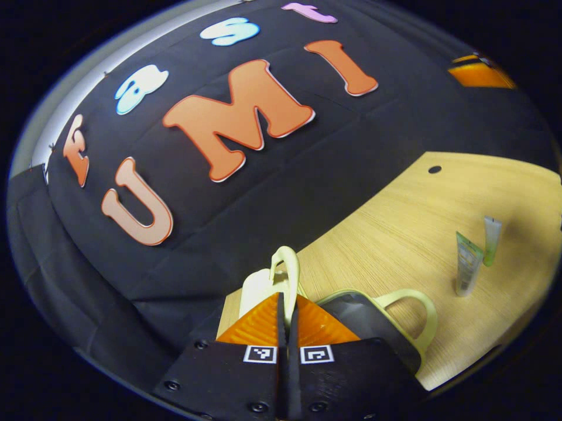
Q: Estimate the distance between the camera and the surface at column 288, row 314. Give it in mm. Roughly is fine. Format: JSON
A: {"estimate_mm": 102}
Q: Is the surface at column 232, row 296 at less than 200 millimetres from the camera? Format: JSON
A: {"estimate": false}
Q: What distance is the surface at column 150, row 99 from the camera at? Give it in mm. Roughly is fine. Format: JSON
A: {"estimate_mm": 335}
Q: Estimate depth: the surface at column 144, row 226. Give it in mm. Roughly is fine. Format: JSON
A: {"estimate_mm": 452}
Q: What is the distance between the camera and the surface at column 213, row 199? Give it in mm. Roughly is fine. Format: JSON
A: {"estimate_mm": 468}
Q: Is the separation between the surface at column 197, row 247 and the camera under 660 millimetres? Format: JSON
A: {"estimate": true}
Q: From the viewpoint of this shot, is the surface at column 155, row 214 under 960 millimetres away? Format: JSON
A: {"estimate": true}
